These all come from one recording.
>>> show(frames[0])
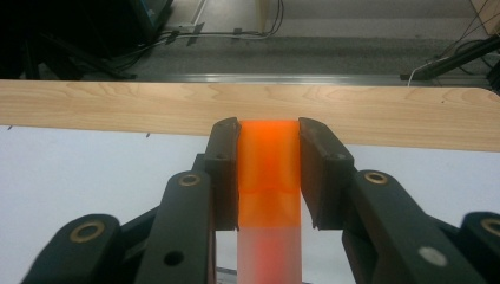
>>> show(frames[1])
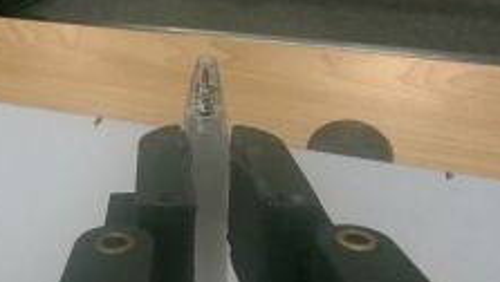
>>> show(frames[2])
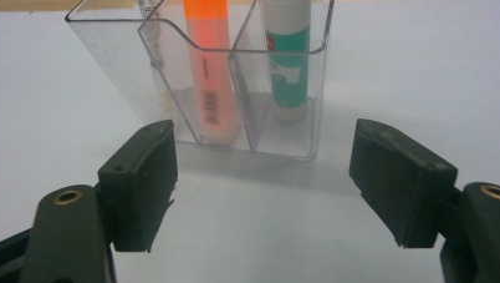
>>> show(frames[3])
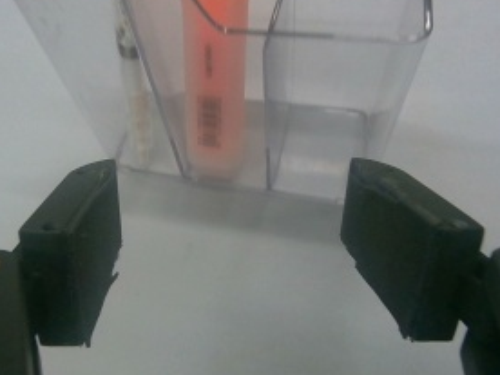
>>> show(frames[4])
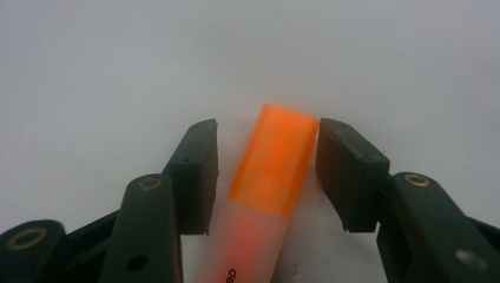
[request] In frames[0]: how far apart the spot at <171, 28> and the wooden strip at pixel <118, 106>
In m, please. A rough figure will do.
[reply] 1.4 m.
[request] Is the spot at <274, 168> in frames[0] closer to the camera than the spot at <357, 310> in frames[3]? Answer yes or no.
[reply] Yes.
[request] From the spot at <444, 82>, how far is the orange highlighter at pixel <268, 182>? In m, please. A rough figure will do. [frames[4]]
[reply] 0.1 m.
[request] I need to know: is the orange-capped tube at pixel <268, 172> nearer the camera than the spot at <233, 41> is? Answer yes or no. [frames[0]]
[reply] Yes.
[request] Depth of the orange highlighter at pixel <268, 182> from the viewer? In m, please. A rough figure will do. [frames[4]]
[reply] 0.1 m.
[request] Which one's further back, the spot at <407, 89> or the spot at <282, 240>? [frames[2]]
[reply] The spot at <407, 89>.
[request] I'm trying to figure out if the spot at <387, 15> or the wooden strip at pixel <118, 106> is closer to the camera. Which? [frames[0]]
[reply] The wooden strip at pixel <118, 106>.
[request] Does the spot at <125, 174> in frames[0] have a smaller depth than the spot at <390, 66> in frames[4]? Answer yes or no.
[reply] No.
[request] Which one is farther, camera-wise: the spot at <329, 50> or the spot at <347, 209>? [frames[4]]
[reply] The spot at <329, 50>.
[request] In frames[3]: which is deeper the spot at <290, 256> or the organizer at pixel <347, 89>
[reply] The spot at <290, 256>.
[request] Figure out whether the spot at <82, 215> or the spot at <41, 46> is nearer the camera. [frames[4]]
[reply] The spot at <82, 215>.
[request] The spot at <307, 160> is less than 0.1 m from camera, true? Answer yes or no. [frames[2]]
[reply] No.
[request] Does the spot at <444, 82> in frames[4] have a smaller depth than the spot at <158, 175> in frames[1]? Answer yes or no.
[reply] No.
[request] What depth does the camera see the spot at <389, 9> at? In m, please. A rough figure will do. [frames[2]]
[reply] 0.3 m.
